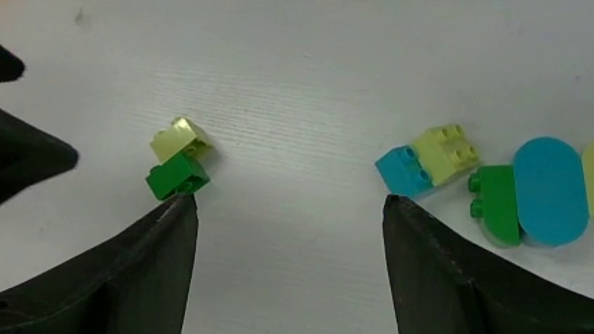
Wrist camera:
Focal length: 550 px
If a detector's box slid from the yellow-green brick @ 445,152 onto the green brick @ 178,174 by mistake, did it slide left or right? Left.
If I tell you to grab whichever is farther left in the image, which do you take, the yellow-green brick @ 445,152 or the green brick @ 178,174? The green brick.
